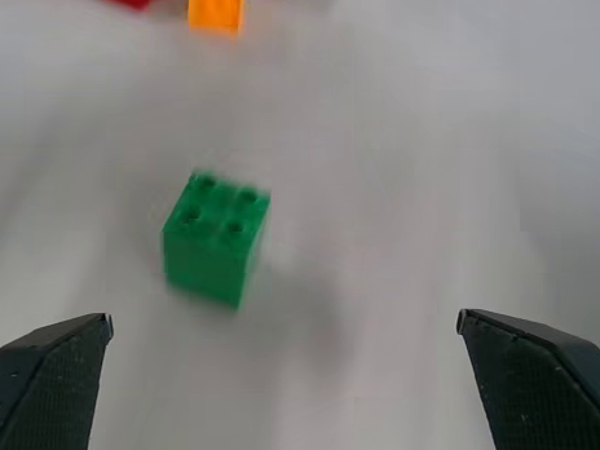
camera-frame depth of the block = 0.170 m
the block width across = 0.031 m
